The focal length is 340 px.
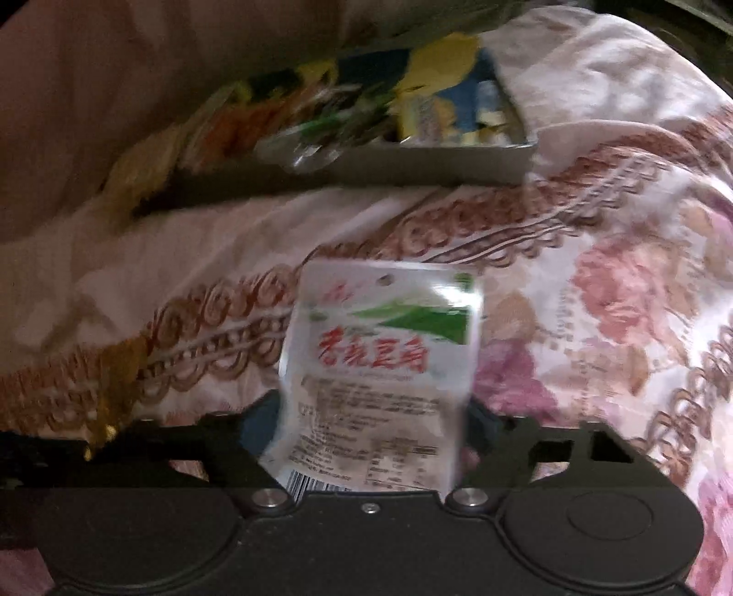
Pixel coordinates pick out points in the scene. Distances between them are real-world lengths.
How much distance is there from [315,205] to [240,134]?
10.5 cm

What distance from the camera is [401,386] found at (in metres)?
0.15

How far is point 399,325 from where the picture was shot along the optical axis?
0.16 m

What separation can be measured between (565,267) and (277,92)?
38.6 cm

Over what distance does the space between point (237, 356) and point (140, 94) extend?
0.40 m

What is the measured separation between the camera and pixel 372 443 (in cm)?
14.5

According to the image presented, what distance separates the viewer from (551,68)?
0.26 m

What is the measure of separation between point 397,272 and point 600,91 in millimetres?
307

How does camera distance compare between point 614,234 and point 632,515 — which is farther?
point 614,234

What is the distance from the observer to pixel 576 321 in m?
0.18

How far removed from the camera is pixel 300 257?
193 mm

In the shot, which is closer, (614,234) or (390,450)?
(390,450)

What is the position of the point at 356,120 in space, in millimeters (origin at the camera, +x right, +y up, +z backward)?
(-11, 159, -246)

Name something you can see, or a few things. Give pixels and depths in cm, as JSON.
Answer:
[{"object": "pink cloth", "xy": [138, 69], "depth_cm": 26.9}, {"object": "shallow grey box", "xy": [412, 168], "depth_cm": 21.2}]

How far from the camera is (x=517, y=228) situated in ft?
0.69

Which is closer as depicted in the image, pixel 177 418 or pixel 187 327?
pixel 177 418

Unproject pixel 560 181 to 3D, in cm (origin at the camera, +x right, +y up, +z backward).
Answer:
(15.2, 10.9, -23.0)

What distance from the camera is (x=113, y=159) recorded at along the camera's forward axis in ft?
1.05
